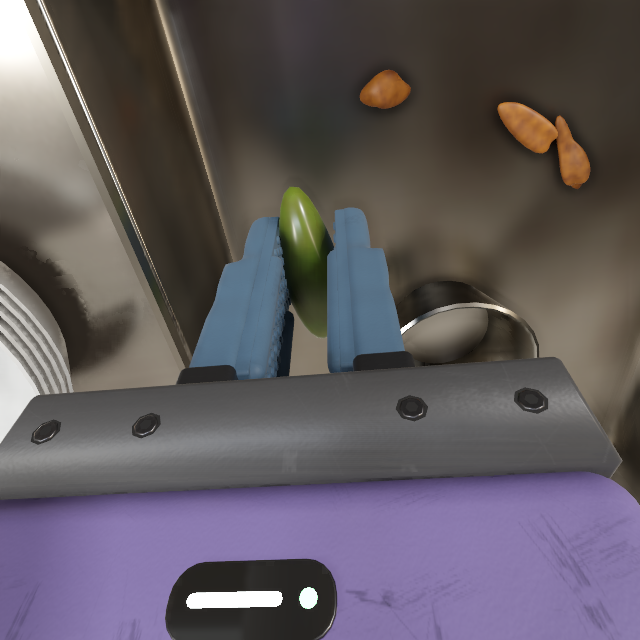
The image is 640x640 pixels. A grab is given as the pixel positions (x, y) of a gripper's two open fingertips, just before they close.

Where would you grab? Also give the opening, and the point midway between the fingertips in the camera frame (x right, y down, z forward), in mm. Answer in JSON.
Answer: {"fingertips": [[382, 133], [389, 37]], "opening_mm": 35, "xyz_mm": [28, -99, 170]}

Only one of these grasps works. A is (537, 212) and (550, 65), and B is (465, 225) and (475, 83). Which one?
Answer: A

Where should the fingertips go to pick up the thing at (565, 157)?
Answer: [[490, 180], [603, 95]]

